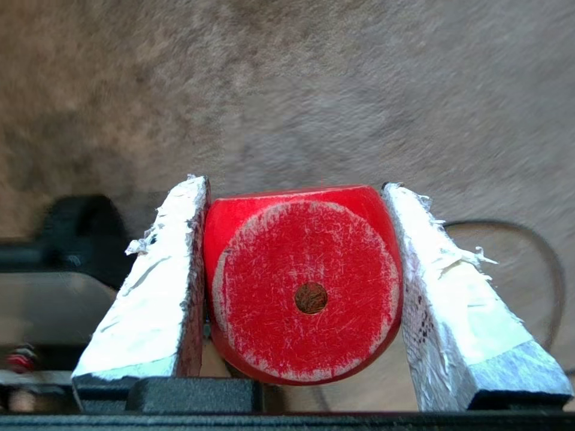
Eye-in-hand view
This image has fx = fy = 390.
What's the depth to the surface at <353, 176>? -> The depth is 575 millimetres.
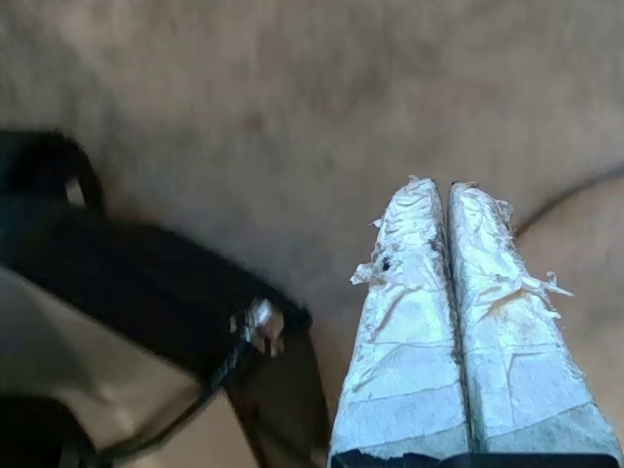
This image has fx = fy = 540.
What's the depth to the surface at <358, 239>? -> The depth is 548 millimetres.
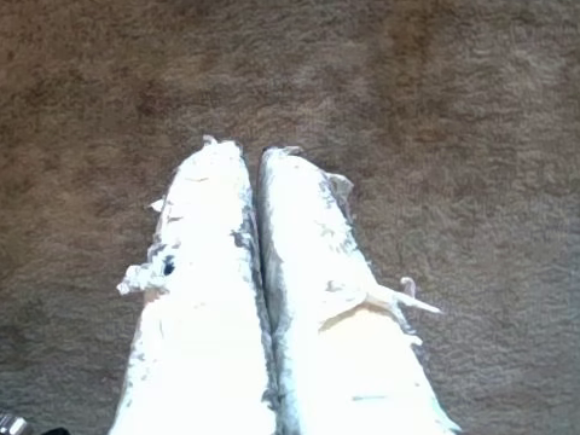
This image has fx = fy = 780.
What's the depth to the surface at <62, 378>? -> The depth is 573 millimetres.
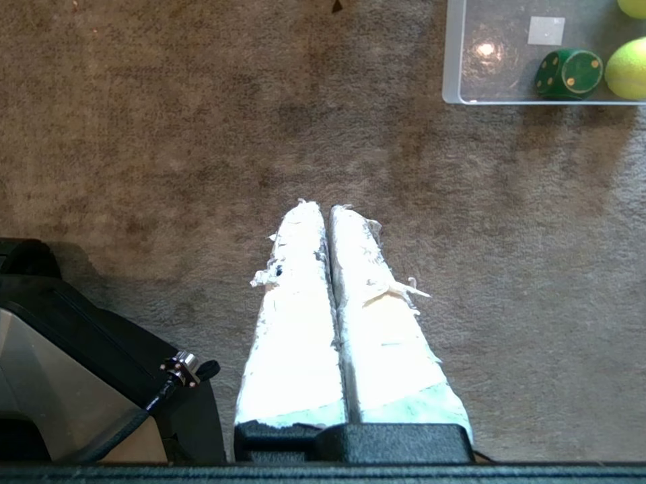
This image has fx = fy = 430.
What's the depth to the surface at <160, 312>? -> The depth is 569 millimetres.
